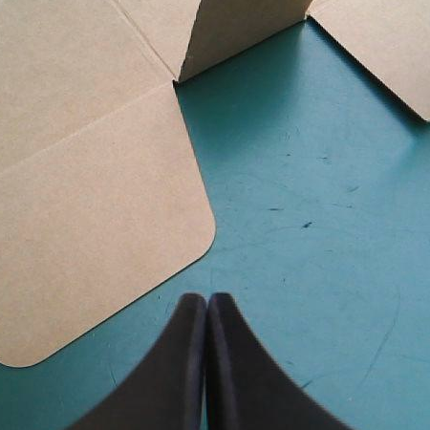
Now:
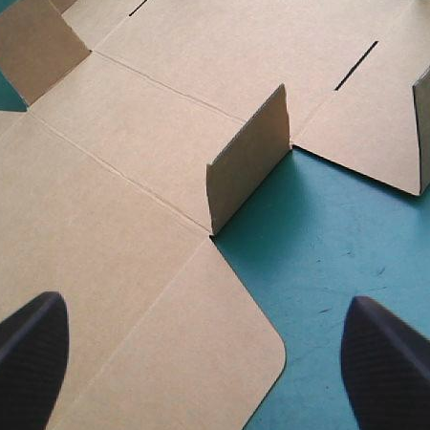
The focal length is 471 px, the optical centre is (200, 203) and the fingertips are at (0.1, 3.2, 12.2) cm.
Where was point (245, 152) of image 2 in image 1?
out of view
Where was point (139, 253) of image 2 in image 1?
[78, 70]
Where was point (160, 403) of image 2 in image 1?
[45, 244]
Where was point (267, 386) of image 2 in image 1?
[179, 265]
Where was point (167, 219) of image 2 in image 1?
[127, 42]
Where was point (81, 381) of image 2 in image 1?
out of view
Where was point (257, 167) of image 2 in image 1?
[263, 18]
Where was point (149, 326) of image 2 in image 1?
[62, 155]
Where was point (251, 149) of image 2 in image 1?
out of view
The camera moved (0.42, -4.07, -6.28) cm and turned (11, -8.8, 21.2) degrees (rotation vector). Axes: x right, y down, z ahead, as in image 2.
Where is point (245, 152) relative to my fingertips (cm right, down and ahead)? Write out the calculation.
Same point in image 1: out of view, so can't triangulate
Estimated depth ≈ 31.6 cm
Right of the camera = (x − centre x) × depth ÷ focal length = (245 − 200) × 31.6 ÷ 471 = 3.0 cm
Down from the camera = (y − centre y) × depth ÷ focal length = (152 − 203) × 31.6 ÷ 471 = -3.4 cm
From the fingertips = (right, down, depth) − fingertips = (3.0, -3.4, 31.6) − (0.1, 3.2, 12.2) = (2.9, -6.6, 19.4) cm
Between the fingers? no
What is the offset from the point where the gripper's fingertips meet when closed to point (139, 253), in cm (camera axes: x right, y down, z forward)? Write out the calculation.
Same point in image 1: (78, 70)
Lens distortion: small
Corrected for the turn = (78, 70) rotated by (-11, 8.8, -21.2) degrees = (132, 201)
Parallax in y = 201 − 253 = -52 px
Pixels from centre = 201 − 203 = -2 px
Depth = (focal length × move down − pixels from centre × move ahead) ÷ parallax = (471 × (-4.07) − (-2) × (-6.28)) ÷ (-52) = (-1916.97 − 12.56) ÷ (-52) = -1929.53 ÷ (-52) = 37.1 cm
Right of the camera = (x − centre x) × depth ÷ focal length = (139 − 200) × 37.1 ÷ 471 = -4.8 cm
Down from the camera = (y − centre y) × depth ÷ focal length = (253 − 203) × 37.1 ÷ 471 = 3.9 cm
From the fingertips = (right, down, depth) − fingertips = (-4.8, 3.9, 37.1) − (0.1, 3.2, 12.2) = (-4.9, 0.7, 24.9) cm
Between the fingers? no
